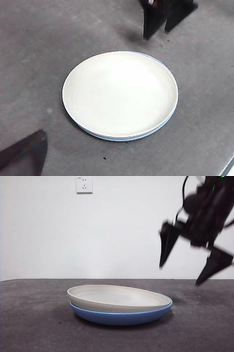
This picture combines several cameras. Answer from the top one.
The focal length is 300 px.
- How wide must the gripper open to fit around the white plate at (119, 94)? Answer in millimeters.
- Approximately 211 millimeters.
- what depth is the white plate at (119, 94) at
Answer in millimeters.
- Approximately 571 millimeters.
